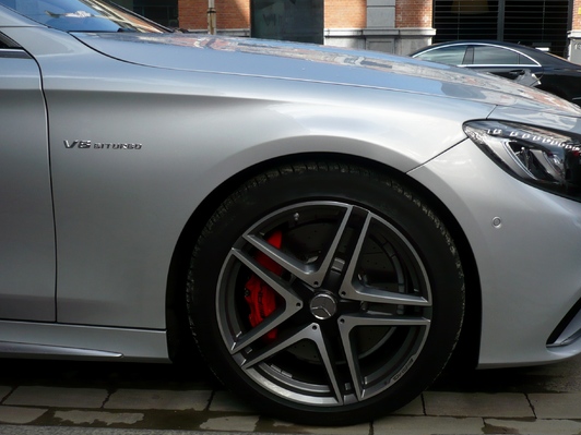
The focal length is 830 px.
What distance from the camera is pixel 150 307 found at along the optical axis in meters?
2.73

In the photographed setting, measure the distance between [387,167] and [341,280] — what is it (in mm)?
389

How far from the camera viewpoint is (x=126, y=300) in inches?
108

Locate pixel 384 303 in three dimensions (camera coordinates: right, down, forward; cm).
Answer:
(30, 28, 269)

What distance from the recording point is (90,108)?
269 centimetres

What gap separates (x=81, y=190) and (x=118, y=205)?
5.1 inches

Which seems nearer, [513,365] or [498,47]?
[513,365]

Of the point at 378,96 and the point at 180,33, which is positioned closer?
the point at 378,96

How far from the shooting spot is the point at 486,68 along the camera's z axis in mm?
12231

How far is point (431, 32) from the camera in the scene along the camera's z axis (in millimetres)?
20754

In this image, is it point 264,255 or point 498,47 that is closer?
point 264,255

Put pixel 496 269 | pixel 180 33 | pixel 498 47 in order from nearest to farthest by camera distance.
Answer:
pixel 496 269 → pixel 180 33 → pixel 498 47

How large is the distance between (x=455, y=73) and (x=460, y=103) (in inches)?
23.7

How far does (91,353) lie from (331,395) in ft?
2.65

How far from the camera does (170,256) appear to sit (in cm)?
268

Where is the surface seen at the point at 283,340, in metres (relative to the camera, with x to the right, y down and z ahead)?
(-0.02, 0.40, 2.71)

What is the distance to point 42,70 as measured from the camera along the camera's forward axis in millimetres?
2732

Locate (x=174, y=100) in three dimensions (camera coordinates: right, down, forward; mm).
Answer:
(-371, -372, 2661)

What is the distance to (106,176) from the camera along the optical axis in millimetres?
2657

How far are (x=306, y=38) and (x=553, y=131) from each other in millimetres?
17741

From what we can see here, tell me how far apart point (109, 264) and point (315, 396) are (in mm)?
800

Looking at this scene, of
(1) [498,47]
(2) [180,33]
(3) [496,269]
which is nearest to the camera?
(3) [496,269]

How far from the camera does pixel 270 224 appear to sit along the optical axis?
8.74 feet
